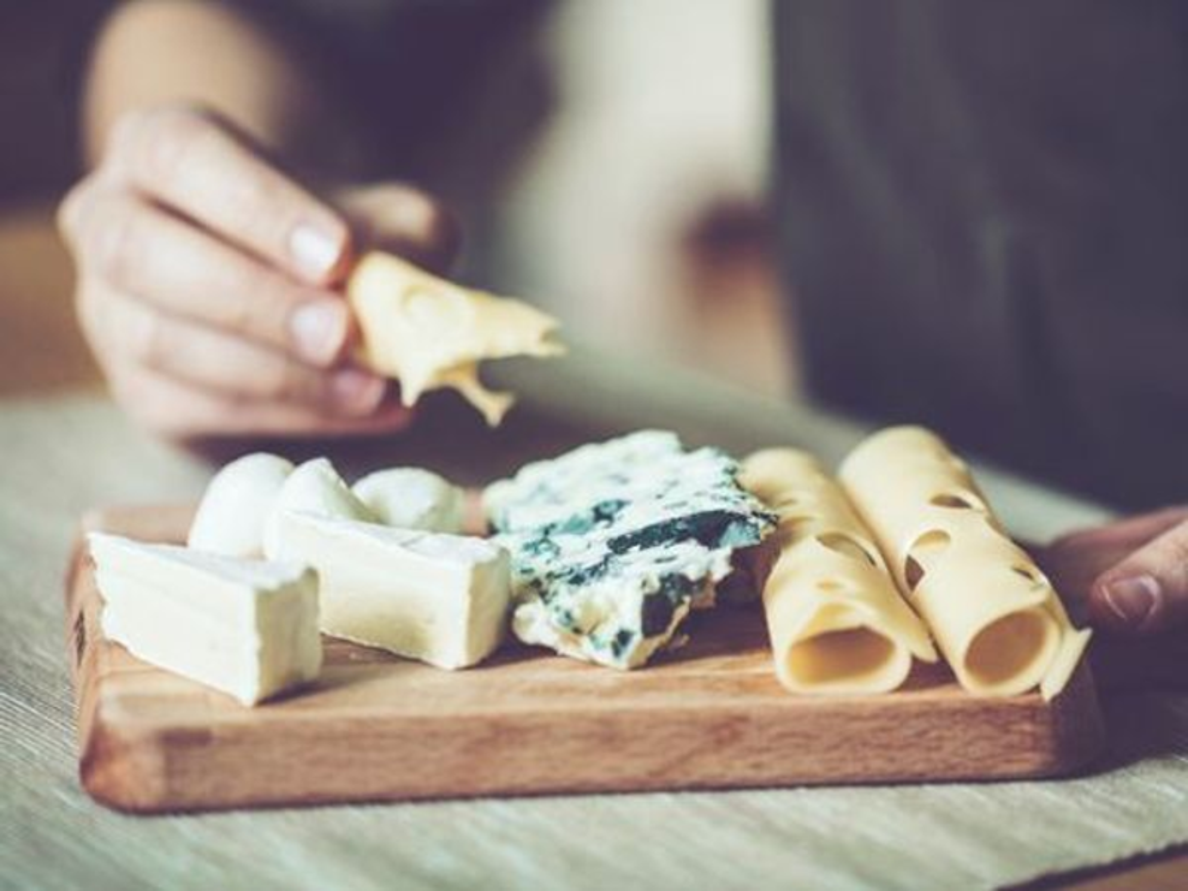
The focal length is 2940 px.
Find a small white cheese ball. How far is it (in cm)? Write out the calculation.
Pixel: (413, 499)
Edges: (354, 486), (464, 513)
Apparent size = √((464 - 354)² + (513 - 486)²) = 113 px
Physical size ≈ 3.5 cm
Distance = focal length · physical size / apparent size = 2940 · 3.5 / 113 = 91.1 cm
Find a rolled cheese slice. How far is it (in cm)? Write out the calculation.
Pixel: (961, 566)
Edges: (869, 438), (1053, 694)
Apparent size = √((1053 - 869)² + (694 - 438)²) = 315 px
Physical size ≈ 9.2 cm
Distance = focal length · physical size / apparent size = 2940 · 9.2 / 315 = 85.9 cm
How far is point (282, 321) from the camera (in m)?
1.065
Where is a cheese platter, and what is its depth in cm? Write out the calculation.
Pixel: (542, 694)
Edges: (74, 686), (1099, 716)
Apparent size = √((1099 - 74)² + (716 - 686)²) = 1025 px
Physical size ≈ 28.6 cm
Distance = focal length · physical size / apparent size = 2940 · 28.6 / 1025 = 82.0 cm
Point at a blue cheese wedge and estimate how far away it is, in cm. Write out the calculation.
Pixel: (619, 544)
Edges: (513, 588), (744, 490)
Apparent size = √((744 - 513)² + (588 - 490)²) = 251 px
Physical size ≈ 7.4 cm
Distance = focal length · physical size / apparent size = 2940 · 7.4 / 251 = 86.7 cm
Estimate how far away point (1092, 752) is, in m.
0.842
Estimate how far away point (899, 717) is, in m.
0.821
